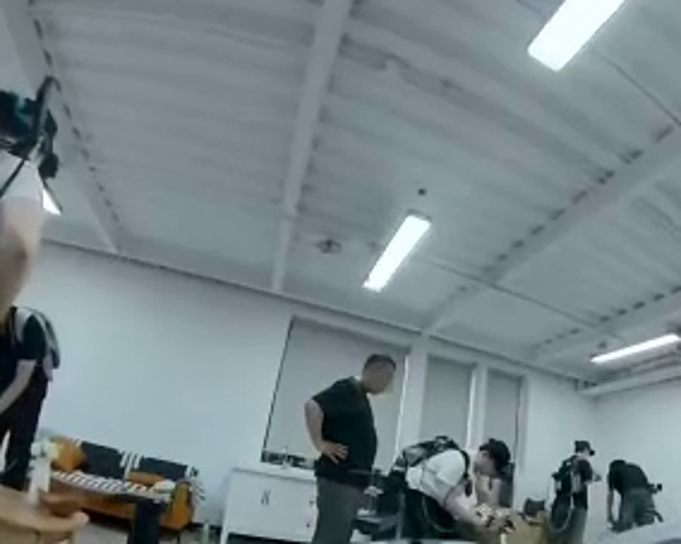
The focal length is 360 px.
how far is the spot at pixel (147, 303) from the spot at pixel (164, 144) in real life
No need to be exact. approx. 1.9 m
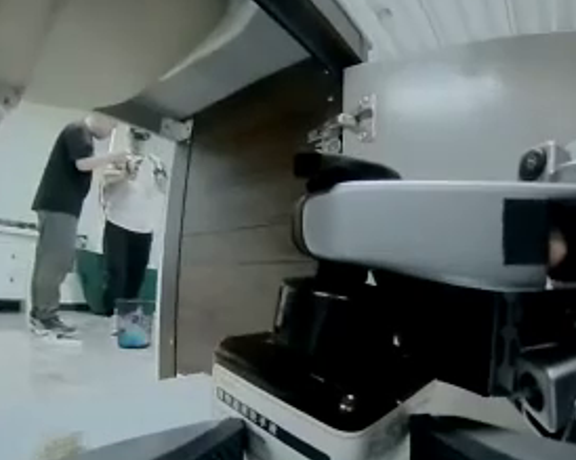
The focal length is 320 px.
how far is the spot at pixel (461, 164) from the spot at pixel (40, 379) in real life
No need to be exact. approx. 1.4 m
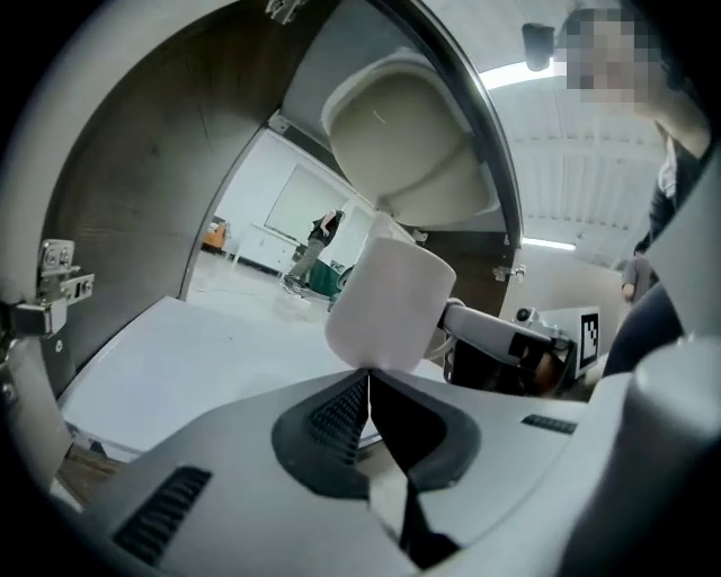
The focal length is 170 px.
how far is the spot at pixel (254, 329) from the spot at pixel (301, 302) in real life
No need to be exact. approx. 1.7 m
